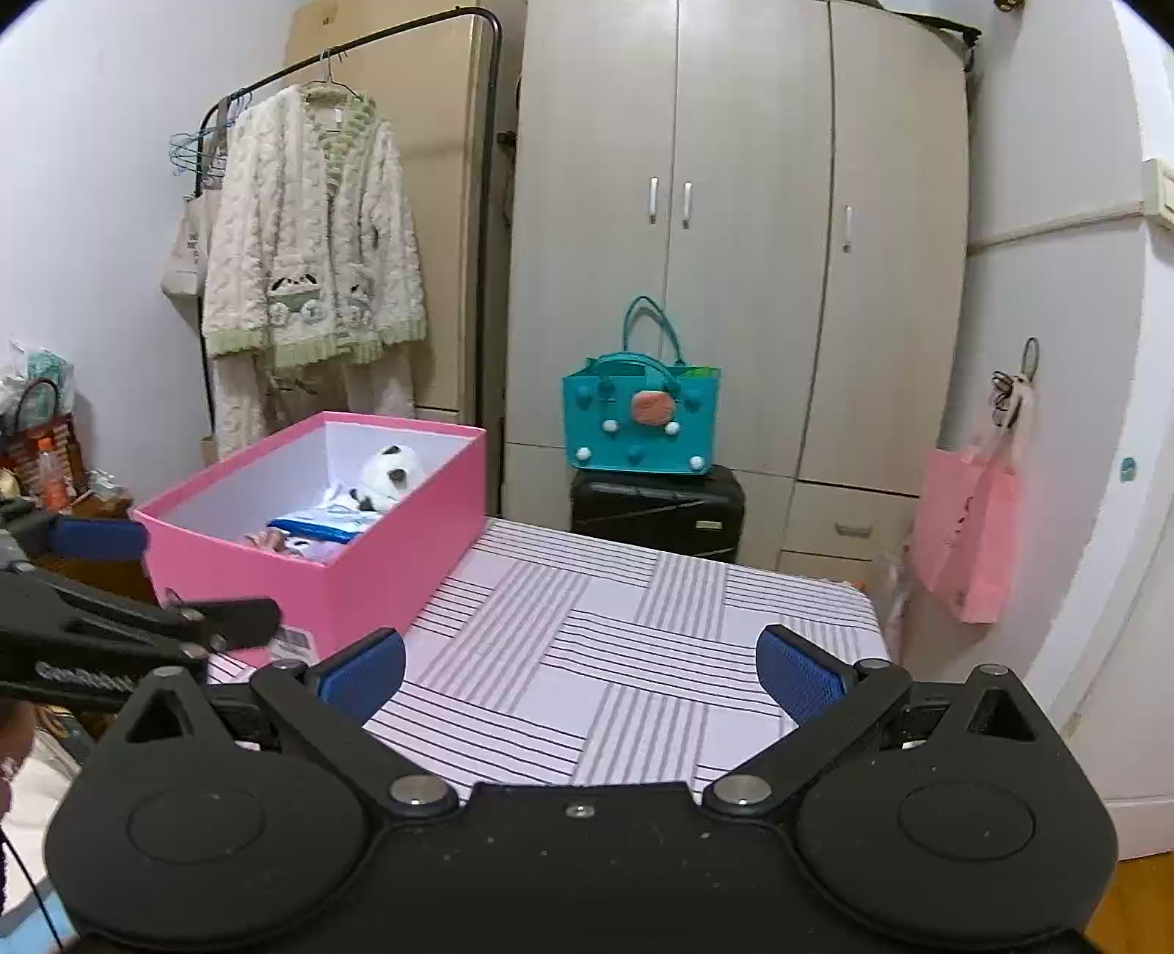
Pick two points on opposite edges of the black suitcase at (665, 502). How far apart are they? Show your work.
Actual size ≈ 34.9 cm
Opposite edges: (572, 486), (743, 517)
Apparent size = √((743 - 572)² + (517 - 486)²) = 174 px
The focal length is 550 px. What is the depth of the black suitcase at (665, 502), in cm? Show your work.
Distance = focal length × actual size / apparent size = 550 × 34.9 / 174 = 110.3 cm
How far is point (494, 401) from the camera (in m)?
1.535
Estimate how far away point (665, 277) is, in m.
1.097
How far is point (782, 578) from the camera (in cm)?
52.8
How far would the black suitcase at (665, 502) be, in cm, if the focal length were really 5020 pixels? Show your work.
Distance = focal length × actual size / apparent size = 5020 × 34.9 / 174 = 1006.9 cm
